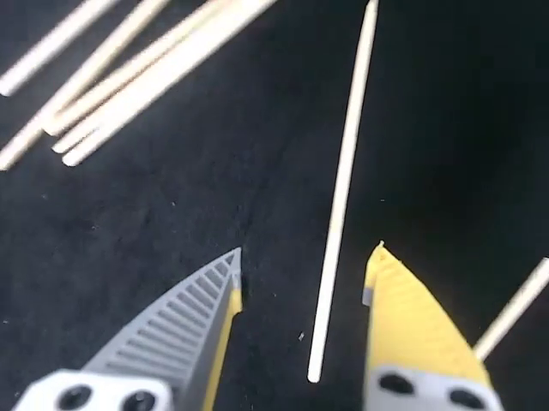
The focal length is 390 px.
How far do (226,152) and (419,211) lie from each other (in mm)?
104

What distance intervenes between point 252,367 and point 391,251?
92mm

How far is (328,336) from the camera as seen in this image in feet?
0.652

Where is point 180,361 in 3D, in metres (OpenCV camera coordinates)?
(-0.020, 0.034, 0.084)

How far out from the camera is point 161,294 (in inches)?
7.34

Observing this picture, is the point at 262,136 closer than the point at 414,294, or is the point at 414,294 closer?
the point at 414,294

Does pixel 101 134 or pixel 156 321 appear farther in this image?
pixel 101 134

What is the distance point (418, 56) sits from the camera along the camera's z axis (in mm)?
195

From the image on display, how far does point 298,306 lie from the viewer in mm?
195

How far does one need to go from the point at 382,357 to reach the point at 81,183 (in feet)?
0.500

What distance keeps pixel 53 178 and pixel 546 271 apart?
25.6 centimetres

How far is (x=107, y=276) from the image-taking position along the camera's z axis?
183 mm

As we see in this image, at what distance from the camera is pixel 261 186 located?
0.617 ft

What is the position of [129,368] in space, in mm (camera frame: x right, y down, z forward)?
(-30, 34, 81)

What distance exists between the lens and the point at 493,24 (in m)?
0.200

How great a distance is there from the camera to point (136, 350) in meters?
0.086

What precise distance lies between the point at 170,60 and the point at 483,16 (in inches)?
6.27

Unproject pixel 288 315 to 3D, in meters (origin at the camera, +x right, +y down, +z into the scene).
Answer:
(0.007, 0.056, 0.195)

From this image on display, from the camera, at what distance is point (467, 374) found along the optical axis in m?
0.081

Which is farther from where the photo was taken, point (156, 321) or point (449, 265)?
point (449, 265)

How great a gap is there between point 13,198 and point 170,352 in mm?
135
